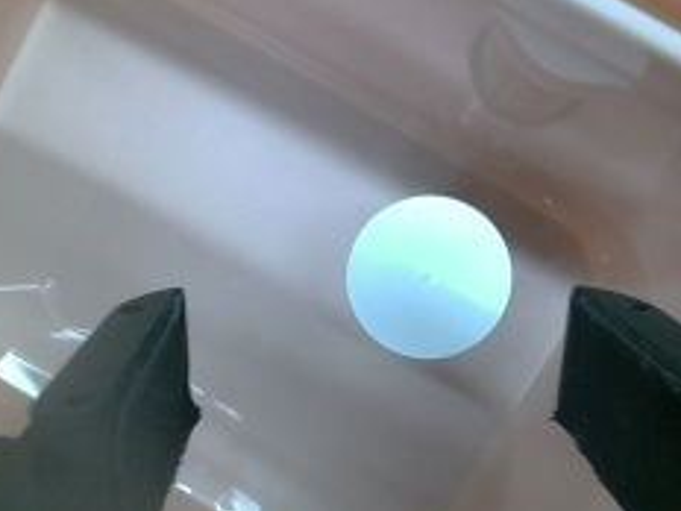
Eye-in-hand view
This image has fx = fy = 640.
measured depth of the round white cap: 15.5cm
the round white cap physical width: 3.9cm
